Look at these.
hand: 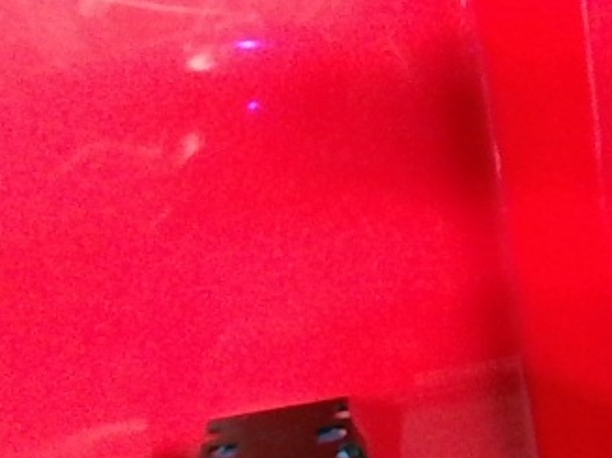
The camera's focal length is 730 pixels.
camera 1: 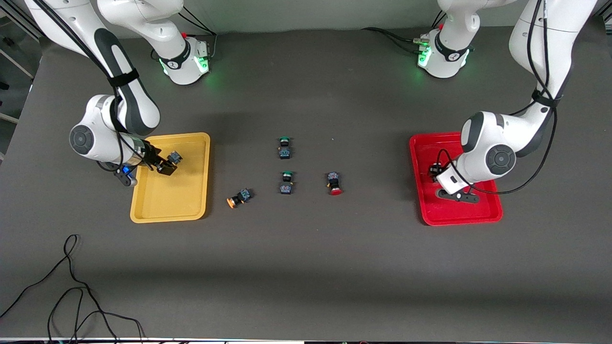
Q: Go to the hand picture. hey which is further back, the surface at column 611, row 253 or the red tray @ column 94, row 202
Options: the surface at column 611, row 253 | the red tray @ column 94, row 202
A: the red tray @ column 94, row 202
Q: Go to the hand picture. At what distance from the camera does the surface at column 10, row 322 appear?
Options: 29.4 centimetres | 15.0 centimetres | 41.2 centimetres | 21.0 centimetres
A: 15.0 centimetres
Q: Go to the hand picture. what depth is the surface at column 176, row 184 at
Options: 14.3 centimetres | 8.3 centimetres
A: 14.3 centimetres
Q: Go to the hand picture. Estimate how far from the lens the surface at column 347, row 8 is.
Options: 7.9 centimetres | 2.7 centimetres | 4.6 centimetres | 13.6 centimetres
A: 13.6 centimetres
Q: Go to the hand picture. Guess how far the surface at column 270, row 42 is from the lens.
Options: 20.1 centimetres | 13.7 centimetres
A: 13.7 centimetres
